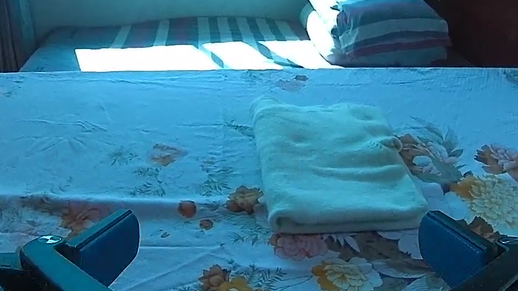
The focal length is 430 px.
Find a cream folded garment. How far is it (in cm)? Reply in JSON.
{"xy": [335, 168], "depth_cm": 53.5}
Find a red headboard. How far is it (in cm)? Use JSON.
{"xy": [509, 1], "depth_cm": 154.0}
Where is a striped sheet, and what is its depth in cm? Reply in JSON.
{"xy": [195, 36], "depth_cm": 206.6}
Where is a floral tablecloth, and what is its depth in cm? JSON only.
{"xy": [23, 150], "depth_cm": 56.5}
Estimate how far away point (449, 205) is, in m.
0.519
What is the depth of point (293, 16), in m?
2.422
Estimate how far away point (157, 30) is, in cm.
212.9
